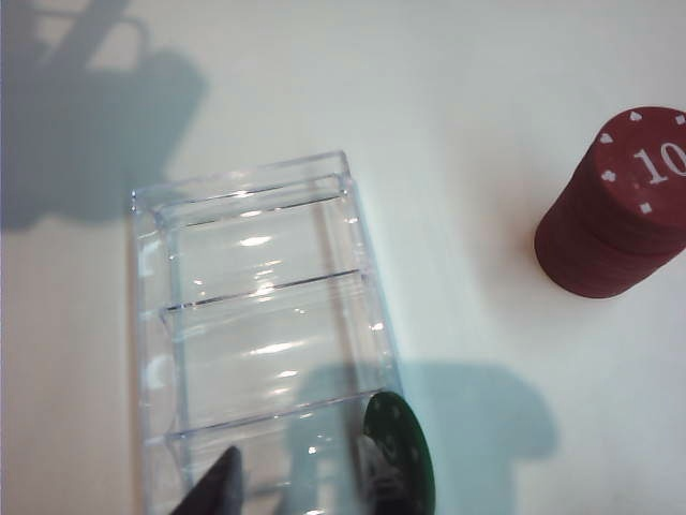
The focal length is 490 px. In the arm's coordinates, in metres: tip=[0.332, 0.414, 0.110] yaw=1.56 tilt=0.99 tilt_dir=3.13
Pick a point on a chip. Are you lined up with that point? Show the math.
Chip: at (399, 450)
Going straight down, the gripper lands at: (320, 460)
Gap right in the image ≈ 0.022 m
Gap up in the image ≈ 0.001 m
Image right, in the arm's axes = (cos(yaw), sin(yaw)) = (cos(1.56), sin(1.56)) = (0.011, 1.000)
Image up, in the arm's axes = (-sin(yaw), cos(yaw)) = (-1.000, 0.011)
Move = gap right × image right + gap up × image up = 0.022 × (0.011, 1.000) + 0.001 × (-1.000, 0.011) = (-0.001, 0.022) m
Goal = tip + move = (0.332, 0.414) + (-0.001, 0.022) = (0.331, 0.436) m
Length of the move = √((-0.001)² + 0.022²) = 0.022 m
Lined up (within 0.02 m)? 0.022 ≥ 0.02, so no
